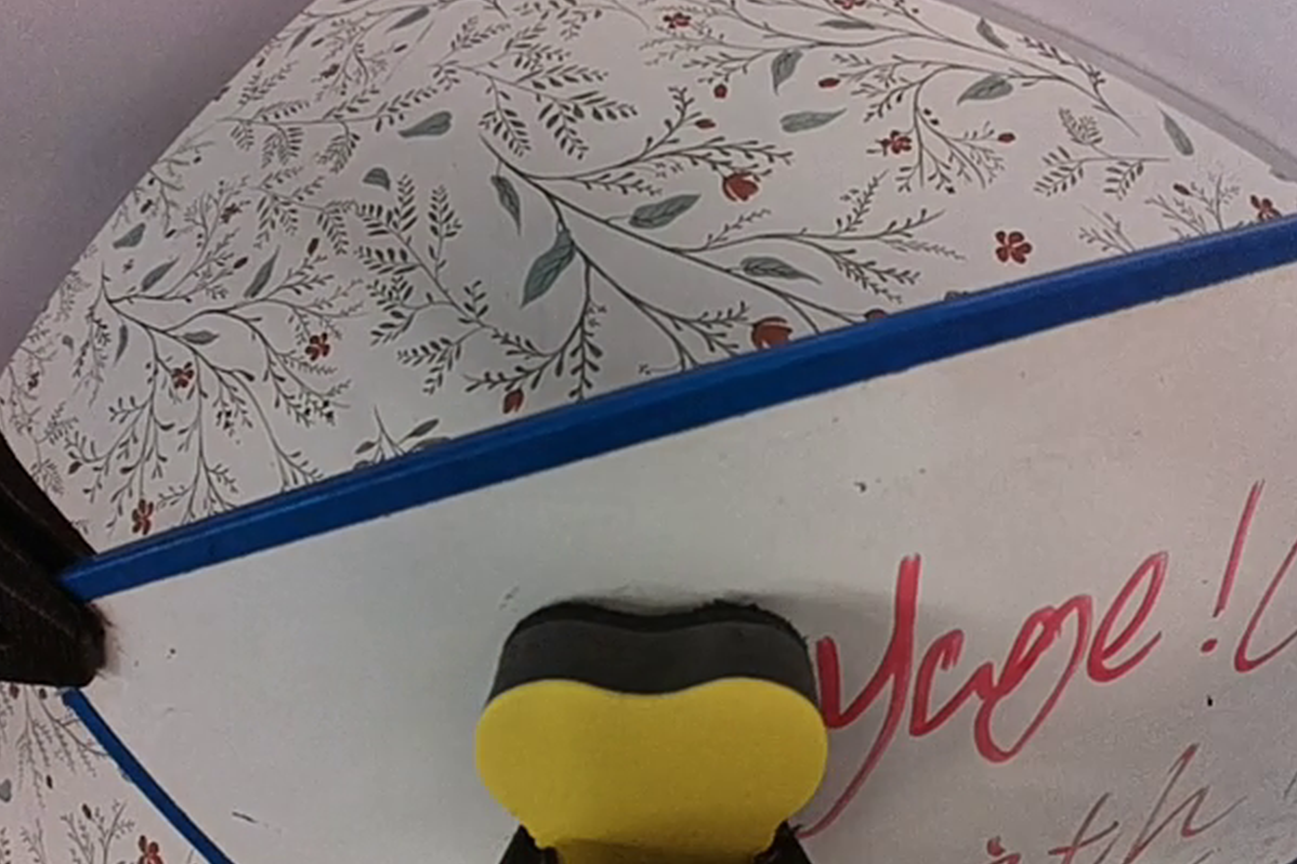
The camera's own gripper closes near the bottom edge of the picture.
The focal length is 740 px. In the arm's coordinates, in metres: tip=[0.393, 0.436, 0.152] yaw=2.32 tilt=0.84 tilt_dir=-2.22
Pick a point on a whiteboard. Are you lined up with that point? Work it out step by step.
Whiteboard: at (1033, 505)
Where the gripper would land if it went straight down: (654, 831)
Offset right in the picture ≈ 0.052 m
Offset up in the picture ≈ 0.038 m
Picture right, in the arm's axes = (cos(yaw), sin(yaw)) = (cos(2.32), sin(2.32)) = (-0.681, 0.732)
Picture up, in the arm's axes = (-sin(yaw), cos(yaw)) = (-0.732, -0.681)
Move = offset right * picture right + offset up * picture up = 0.052 * (-0.681, 0.732) + 0.038 * (-0.732, -0.681) = (-0.063, 0.012) m
Target = tip + move = (0.393, 0.436) + (-0.063, 0.012) = (0.330, 0.448) m
Length of the move = sqrt((-0.063)^2 + 0.012^2) = 0.064 m
Lined up (within 0.02 m)? 0.064 >= 0.02, so no
